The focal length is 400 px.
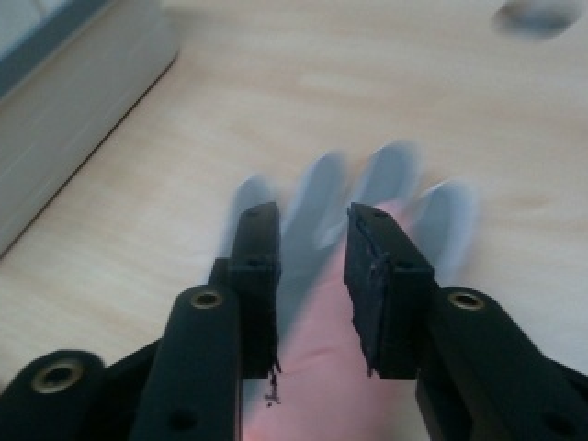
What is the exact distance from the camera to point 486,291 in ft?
0.626

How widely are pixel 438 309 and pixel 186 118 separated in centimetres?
25.3

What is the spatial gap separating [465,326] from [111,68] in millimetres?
275

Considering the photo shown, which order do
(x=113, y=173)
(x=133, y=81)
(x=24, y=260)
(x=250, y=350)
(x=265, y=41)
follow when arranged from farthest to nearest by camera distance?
(x=265, y=41) → (x=133, y=81) → (x=113, y=173) → (x=24, y=260) → (x=250, y=350)

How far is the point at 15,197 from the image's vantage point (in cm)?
23.0

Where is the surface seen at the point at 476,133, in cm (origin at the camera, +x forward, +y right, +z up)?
(24.4, 10.9, 5.2)

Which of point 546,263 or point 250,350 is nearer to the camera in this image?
point 250,350

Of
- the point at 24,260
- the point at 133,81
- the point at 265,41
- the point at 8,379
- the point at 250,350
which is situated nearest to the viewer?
the point at 250,350

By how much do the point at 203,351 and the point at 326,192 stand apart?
16.1 centimetres

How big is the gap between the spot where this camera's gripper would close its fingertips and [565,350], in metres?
0.136

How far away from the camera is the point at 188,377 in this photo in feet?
0.177

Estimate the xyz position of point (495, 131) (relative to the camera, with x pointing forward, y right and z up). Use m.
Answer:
(0.243, 0.119, 0.053)

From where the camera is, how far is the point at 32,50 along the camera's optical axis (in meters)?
0.208

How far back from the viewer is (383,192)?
0.208 meters

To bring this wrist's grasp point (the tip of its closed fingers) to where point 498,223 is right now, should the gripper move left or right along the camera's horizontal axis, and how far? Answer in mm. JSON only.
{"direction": "right", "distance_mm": 102}

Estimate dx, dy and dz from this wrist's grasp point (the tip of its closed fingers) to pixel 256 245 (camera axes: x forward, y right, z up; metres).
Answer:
(-0.029, -0.011, 0.001)

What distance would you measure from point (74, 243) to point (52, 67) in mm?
104

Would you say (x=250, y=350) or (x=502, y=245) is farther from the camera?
(x=502, y=245)

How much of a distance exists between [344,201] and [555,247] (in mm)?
104

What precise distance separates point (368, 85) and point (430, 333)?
9.34 inches

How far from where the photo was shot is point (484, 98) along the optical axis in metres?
0.259

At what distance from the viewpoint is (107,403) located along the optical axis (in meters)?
0.059

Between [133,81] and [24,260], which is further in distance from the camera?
[133,81]

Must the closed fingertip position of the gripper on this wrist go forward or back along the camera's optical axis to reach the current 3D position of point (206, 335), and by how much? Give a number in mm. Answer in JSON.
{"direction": "back", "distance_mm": 50}

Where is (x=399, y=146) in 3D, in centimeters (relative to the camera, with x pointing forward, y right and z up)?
(24.5, 6.4, 4.5)

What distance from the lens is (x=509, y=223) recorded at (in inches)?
8.22

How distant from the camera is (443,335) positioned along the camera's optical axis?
0.222 feet
